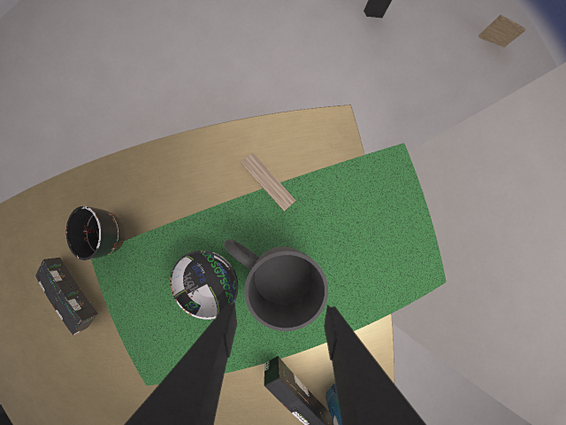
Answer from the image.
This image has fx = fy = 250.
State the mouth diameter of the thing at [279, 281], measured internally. 7.3 centimetres
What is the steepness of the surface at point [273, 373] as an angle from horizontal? 90°
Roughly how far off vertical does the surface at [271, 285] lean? 90°
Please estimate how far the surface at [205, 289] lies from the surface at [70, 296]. 22.1 centimetres
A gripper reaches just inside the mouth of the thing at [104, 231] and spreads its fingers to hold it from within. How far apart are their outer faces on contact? 6.0 centimetres
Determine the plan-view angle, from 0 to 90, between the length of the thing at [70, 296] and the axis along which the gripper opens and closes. 44°
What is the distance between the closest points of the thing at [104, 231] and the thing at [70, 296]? 8.4 centimetres
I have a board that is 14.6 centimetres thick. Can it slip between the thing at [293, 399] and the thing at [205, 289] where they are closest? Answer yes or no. No
